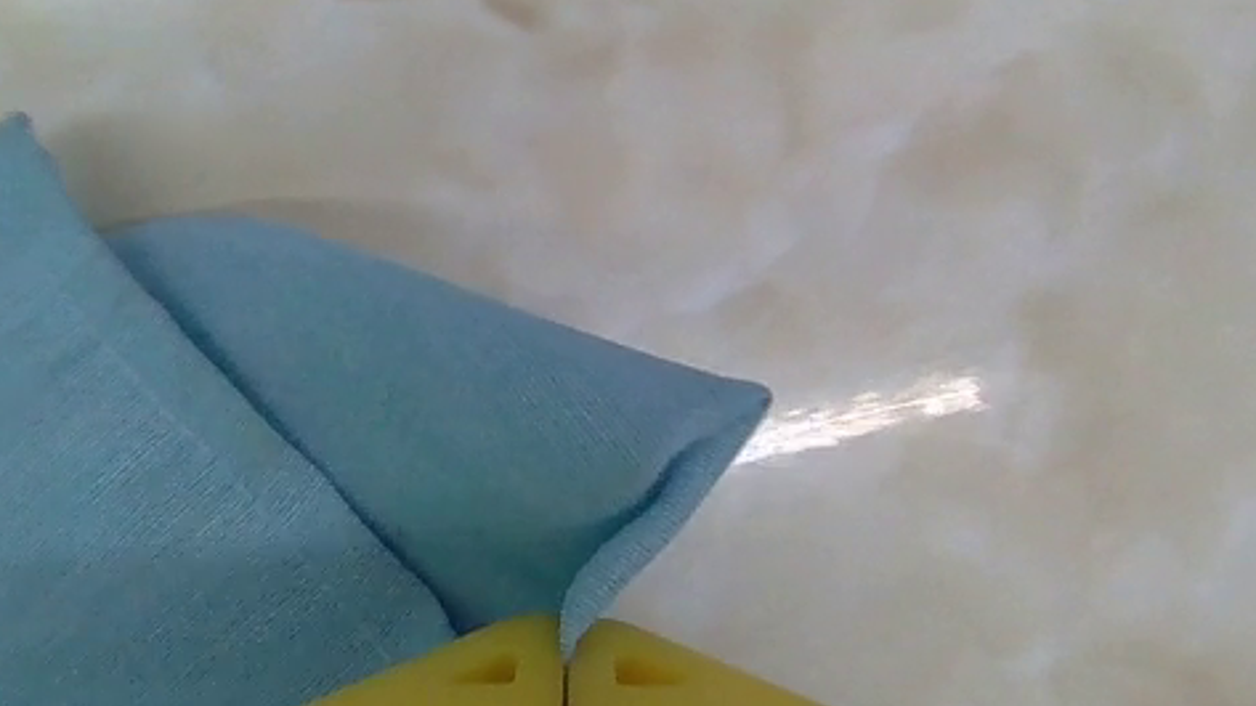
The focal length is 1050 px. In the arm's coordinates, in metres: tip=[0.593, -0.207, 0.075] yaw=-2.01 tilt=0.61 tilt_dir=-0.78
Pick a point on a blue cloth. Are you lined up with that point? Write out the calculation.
Blue cloth: pixel (524, 468)
Where the gripper would land if it went straight down: (522, 622)
Offset right in the image ≈ 0.001 m
Offset up in the image ≈ 0.017 m
Image right, in the arm's axes = (cos(yaw), sin(yaw)) = (cos(-2.01), sin(-2.01)) = (-0.425, -0.905)
Image up, in the arm's axes = (-sin(yaw), cos(yaw)) = (0.905, -0.425)
Move = offset right × image right + offset up × image up = 0.001 × (-0.425, -0.905) + 0.017 × (0.905, -0.425) = (0.015, -0.008) m
New position = tip + move = (0.593, -0.207) + (0.015, -0.008) = (0.608, -0.215) m
Distance to move = √(0.015² + (-0.008)²) = 0.017 m
Lined up (within 0.02 m)? 0.017 < 0.02, so yes
